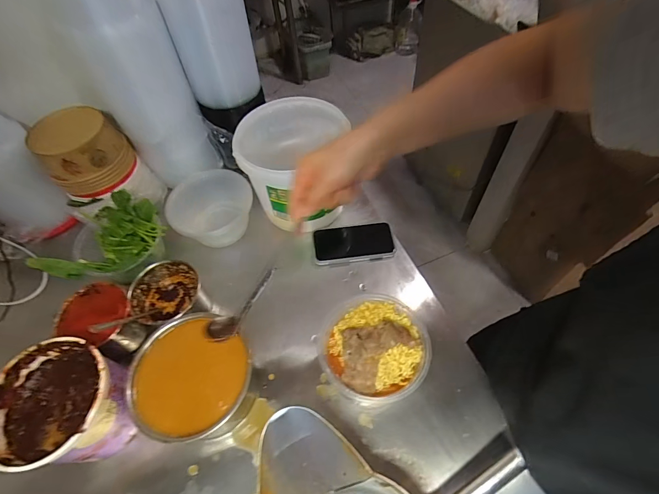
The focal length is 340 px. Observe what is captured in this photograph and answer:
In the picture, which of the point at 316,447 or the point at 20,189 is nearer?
the point at 316,447

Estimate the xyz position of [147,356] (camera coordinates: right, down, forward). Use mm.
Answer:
(-269, 162, 509)

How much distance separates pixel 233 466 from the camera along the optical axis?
20.25 inches

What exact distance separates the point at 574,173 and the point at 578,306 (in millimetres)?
869

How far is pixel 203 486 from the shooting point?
1.654 feet

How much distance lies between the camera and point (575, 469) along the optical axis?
0.333 m

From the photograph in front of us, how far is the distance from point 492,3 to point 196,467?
1.635 metres

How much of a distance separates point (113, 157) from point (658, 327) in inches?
33.77

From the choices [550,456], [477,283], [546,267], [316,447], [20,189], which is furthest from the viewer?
[477,283]

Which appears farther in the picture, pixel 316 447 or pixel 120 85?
pixel 120 85

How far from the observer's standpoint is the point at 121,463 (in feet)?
1.749

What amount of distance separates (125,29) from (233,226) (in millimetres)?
384

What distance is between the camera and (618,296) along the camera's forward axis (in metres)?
0.251

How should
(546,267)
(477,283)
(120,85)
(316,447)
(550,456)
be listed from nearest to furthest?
(550,456) < (316,447) < (120,85) < (546,267) < (477,283)

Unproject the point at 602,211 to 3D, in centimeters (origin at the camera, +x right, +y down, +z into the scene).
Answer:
(78.8, -10.3, 99.6)

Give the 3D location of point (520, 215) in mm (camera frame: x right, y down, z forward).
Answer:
(727, -119, 1311)

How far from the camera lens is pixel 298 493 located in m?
0.449

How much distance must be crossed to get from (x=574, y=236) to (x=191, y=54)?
1.225 metres

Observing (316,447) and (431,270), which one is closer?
(316,447)

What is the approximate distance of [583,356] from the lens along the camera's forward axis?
29.2 centimetres

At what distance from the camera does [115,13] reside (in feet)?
1.885

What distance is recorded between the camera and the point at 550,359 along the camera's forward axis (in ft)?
1.159

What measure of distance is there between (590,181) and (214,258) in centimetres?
101.6
